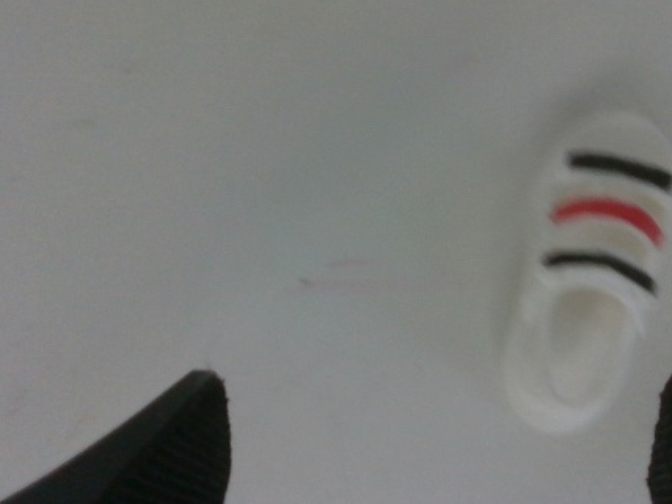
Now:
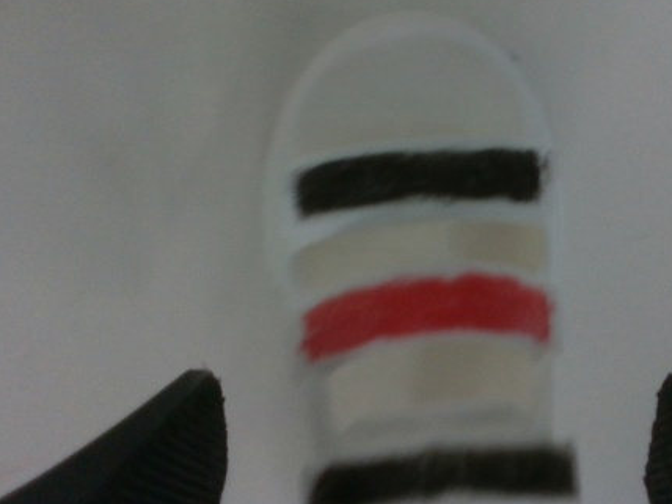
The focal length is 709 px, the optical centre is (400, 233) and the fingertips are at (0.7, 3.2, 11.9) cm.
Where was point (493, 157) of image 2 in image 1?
[654, 170]
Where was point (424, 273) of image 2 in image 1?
[616, 199]
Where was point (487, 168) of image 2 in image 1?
[651, 173]
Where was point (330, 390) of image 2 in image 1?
[558, 236]
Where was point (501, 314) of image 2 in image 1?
[643, 227]
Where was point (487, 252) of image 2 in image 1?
[644, 201]
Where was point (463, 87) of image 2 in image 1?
[647, 142]
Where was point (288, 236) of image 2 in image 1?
[556, 175]
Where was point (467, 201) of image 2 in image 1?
[640, 180]
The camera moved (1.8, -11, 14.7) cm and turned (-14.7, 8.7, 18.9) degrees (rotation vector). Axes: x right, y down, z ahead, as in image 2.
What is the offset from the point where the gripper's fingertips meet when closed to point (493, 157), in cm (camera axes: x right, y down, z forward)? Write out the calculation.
Match in image 1: (654, 170)
Lens distortion: small
Without the rotation = (654, 170) rotated by (14.7, -8.7, -18.9) degrees = (488, -78)
Parallax in y = -78 - 157 = -235 px
Pixels from centre = -78 - 233 = -311 px
Depth = (focal length · move down - pixels from centre · move ahead) / parallax = (709 · (-11) - (-311) · 14.7) / (-235) = (-7799 - (-4571.7)) / (-235) = -3227.3 / (-235) = 13.7 cm
Right of the camera = (x - centre x) · depth / focal length = (493 - 400) · 13.7 / 709 = 1.8 cm
Down from the camera = (y - centre y) · depth / focal length = (157 - 233) · 13.7 / 709 = -1.5 cm
Offset = (right, down, depth) - fingertips = (1.8, -1.5, 13.7) - (0.7, 3.2, 11.9) = (1.1, -4.7, 1.8) cm
If I closed now, would that point be between the fingertips? no
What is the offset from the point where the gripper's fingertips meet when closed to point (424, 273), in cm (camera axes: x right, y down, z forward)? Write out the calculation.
Match in image 1: (616, 199)
Lens distortion: small
Without the rotation = (616, 199) rotated by (14.7, -8.7, -18.9) degrees = (460, -36)
Parallax in y = -36 - 273 = -309 px
Pixels from centre = -36 - 233 = -269 px
Depth = (focal length · move down - pixels from centre · move ahead) / parallax = (709 · (-11) - (-269) · 14.7) / (-309) = (-7799 - (-3954.3)) / (-309) = -3844.7 / (-309) = 12.4 cm
Right of the camera = (x - centre x) · depth / focal length = (424 - 400) · 12.4 / 709 = 0.4 cm
Down from the camera = (y - centre y) · depth / focal length = (273 - 233) · 12.4 / 709 = 0.7 cm
Offset = (right, down, depth) - fingertips = (0.4, 0.7, 12.4) - (0.7, 3.2, 11.9) = (-0.3, -2.5, 0.5) cm
If I closed now, would that point be between the fingertips? no
